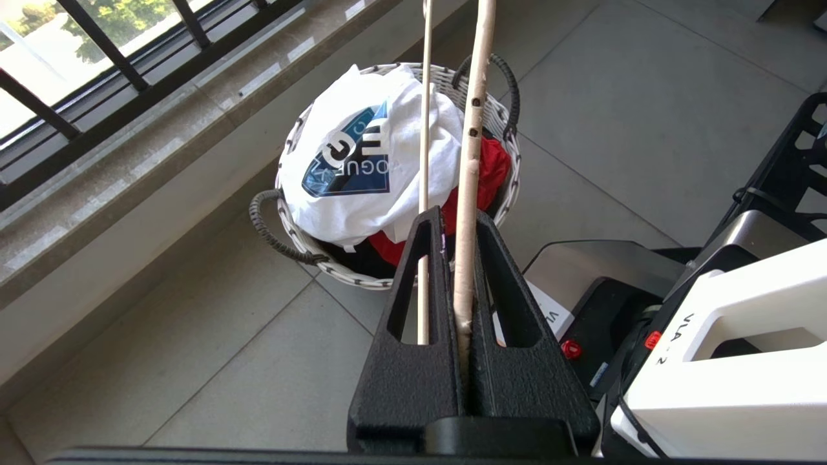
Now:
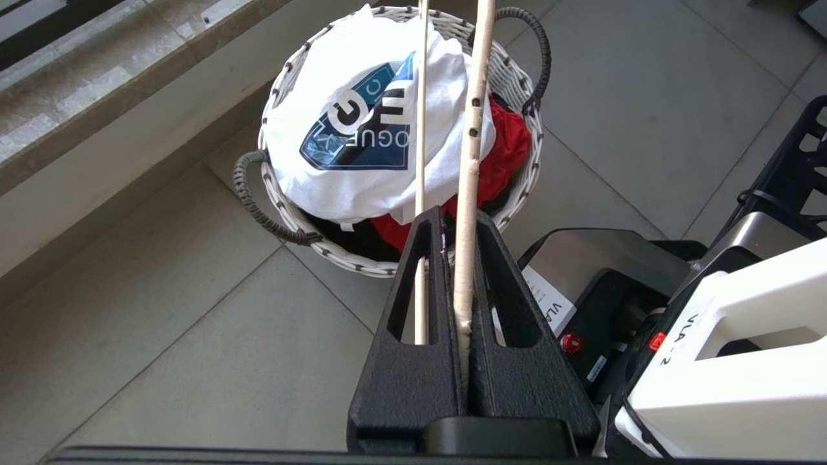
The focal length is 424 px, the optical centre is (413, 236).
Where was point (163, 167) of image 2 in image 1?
[213, 218]
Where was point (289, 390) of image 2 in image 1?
[319, 412]
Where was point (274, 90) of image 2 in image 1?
[288, 141]
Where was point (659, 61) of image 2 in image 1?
[666, 85]
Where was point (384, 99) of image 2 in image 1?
[364, 135]
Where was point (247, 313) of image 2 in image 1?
[283, 341]
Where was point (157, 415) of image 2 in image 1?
[205, 435]
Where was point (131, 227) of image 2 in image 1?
[188, 271]
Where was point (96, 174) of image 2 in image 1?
[159, 225]
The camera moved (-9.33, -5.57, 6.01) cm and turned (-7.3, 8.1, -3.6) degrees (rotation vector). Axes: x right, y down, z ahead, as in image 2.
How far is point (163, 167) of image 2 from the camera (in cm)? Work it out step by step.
In image 1: (213, 218)
Lens distortion: small
Without the rotation = (213, 218) rotated by (7.3, -8.1, 3.6) degrees = (133, 144)
Shift in x = 133 − 163 = -30 px
Pixels from centre = 133 − 413 = -280 px
Depth = (focal length × move right − pixels from centre × move ahead) ÷ shift = (424 × (-9.33) − (-280) × 6.01) ÷ (-30) = (-3955.92 − (-1682.8)) ÷ (-30) = -2273.12 ÷ (-30) = 75.8 cm
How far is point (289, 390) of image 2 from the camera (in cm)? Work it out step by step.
In image 1: (319, 412)
Lens distortion: small
Without the rotation = (319, 412) rotated by (7.3, -8.1, 3.6) degrees = (250, 350)
Shift in y = 350 − 390 = -40 px
Pixels from centre = 350 − 236 = 114 px
Depth = (focal length × move down − pixels from centre × move ahead) ÷ shift = (424 × (-5.57) − 114 × 6.01) ÷ (-40) = (-2361.68 − 685.14) ÷ (-40) = -3046.82 ÷ (-40) = 76.2 cm
